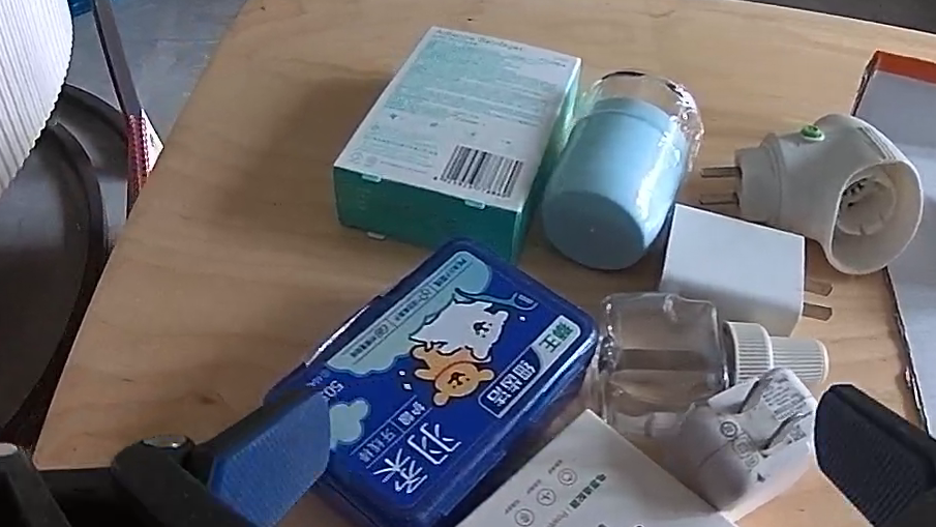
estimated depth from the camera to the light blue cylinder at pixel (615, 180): 26 cm.
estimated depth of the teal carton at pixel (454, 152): 27 cm.
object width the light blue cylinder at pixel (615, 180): 4 cm.
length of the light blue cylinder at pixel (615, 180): 6 cm.
